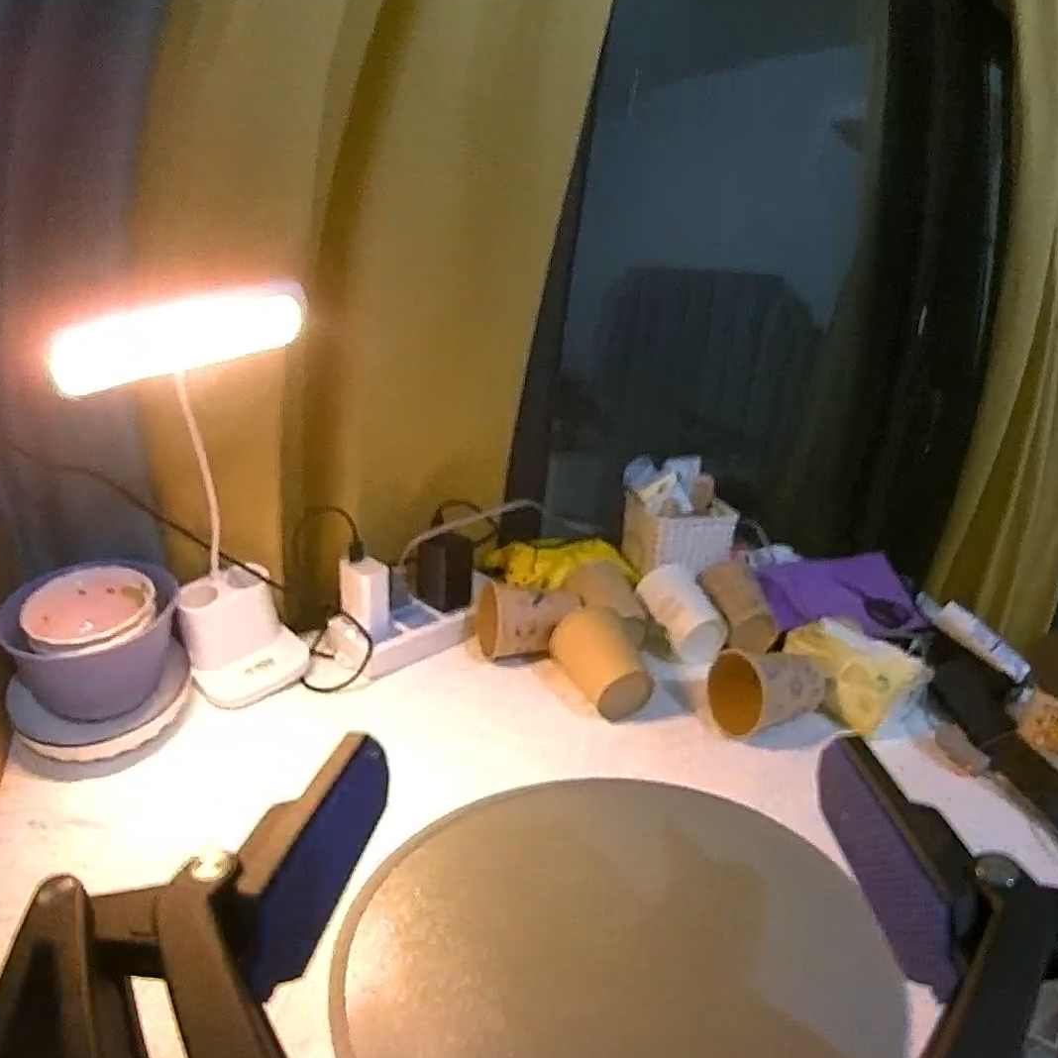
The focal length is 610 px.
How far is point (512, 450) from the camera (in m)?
0.631
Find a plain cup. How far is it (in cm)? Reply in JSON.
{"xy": [603, 673], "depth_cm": 47.2}
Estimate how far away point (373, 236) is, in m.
0.398
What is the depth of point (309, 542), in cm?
50.1
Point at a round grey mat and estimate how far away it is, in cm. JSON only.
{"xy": [623, 993], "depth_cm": 26.1}
